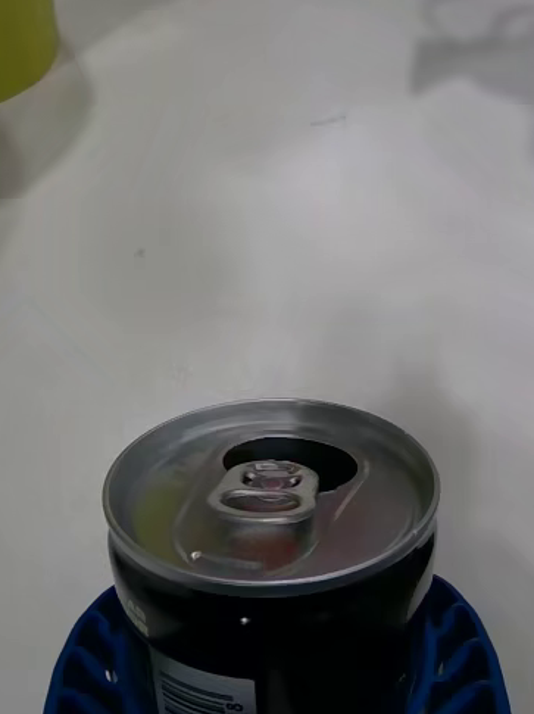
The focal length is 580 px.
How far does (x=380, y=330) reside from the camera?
29.0 cm

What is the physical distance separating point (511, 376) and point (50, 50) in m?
0.345

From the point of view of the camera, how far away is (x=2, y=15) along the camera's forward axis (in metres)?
0.333

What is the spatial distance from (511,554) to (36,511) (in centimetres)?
19.3

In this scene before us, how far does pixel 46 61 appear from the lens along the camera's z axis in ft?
1.244

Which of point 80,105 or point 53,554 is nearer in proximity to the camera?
point 53,554

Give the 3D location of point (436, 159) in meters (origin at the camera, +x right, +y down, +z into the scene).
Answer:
(0.107, -0.124, 0.367)

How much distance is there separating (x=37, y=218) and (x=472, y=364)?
23.9cm

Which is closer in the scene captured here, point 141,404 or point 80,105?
point 141,404

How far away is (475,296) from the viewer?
1.008 feet

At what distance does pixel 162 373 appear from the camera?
0.875 ft

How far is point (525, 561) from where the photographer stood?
0.229 m

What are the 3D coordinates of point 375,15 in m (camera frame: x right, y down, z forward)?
(0.084, -0.262, 0.455)

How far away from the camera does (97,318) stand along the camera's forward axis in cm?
28.1

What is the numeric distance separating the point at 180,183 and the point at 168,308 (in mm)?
90

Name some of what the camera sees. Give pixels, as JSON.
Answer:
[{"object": "can", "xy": [272, 580]}]

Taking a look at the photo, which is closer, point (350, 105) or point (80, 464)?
point (80, 464)

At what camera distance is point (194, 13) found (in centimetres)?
43.6
